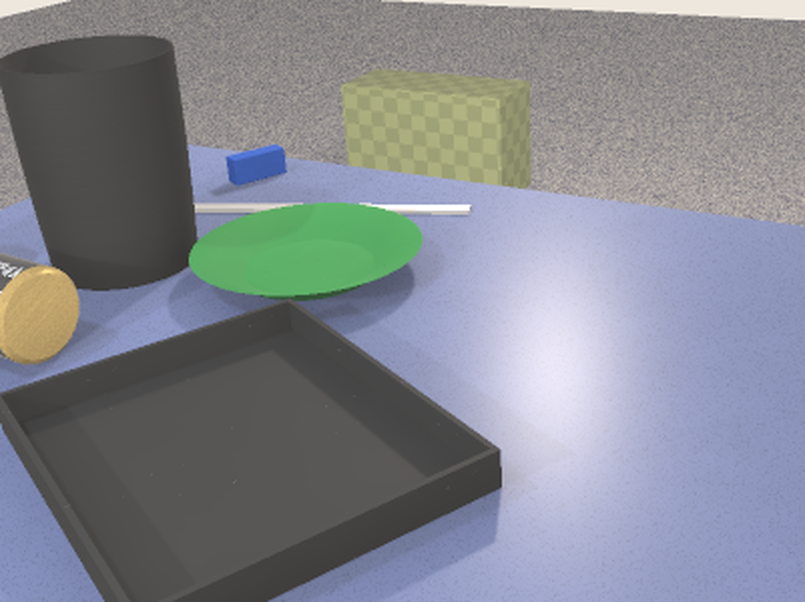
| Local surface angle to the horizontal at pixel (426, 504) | 90 deg |
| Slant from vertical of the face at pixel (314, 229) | 66 deg |
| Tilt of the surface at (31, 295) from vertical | 0 deg |
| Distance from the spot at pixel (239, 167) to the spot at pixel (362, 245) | 21 centimeters |
